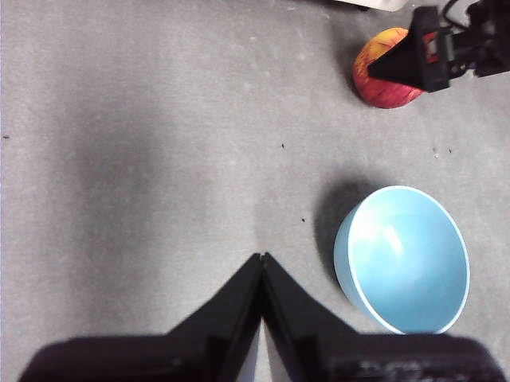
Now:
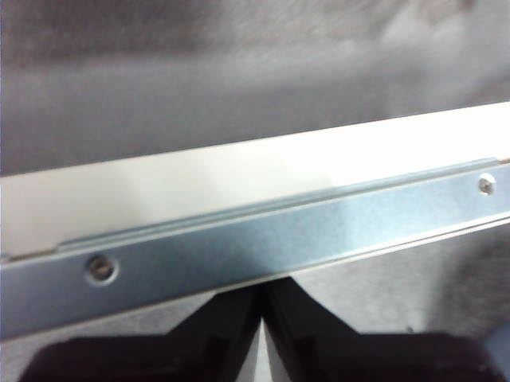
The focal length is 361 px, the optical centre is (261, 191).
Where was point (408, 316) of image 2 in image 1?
[302, 210]
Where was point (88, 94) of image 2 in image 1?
[141, 65]
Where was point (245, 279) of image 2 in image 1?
moved
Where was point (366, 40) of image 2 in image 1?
[276, 70]
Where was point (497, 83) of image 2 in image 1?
[345, 101]
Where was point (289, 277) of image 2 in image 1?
on the gripper
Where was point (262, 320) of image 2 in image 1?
on the gripper
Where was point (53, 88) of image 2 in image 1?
[125, 60]
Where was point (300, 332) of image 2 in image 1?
on the gripper
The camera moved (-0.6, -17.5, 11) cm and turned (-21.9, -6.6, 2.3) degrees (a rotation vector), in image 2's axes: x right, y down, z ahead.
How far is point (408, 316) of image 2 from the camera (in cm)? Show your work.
Same point in image 1: (302, 210)
Lens distortion: small
With the camera's turn undone = (302, 210) rotated by (21.9, 6.6, -2.3) degrees = (347, 63)
Shift in y = 63 − 316 = -253 px
Pixels from centre = 63 − 191 = -128 px
Depth = (focal length × move down − pixels from centre × move ahead) / shift = (361 × (-17.5) − (-128) × 11) / (-253) = (-6317.5 − (-1408)) / (-253) = -4909.5 / (-253) = 19.4 cm
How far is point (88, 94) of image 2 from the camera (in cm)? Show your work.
Same point in image 1: (141, 65)
Lens distortion: small
With the camera's turn undone = (141, 65) rotated by (21.9, 6.6, -2.3) degrees = (154, -109)
Shift in y = -109 − 94 = -203 px
Pixels from centre = -109 − 191 = -300 px
Depth = (focal length × move down − pixels from centre × move ahead) / shift = (361 × (-17.5) − (-300) × 11) / (-203) = (-6317.5 − (-3300)) / (-203) = -3017.5 / (-203) = 14.9 cm
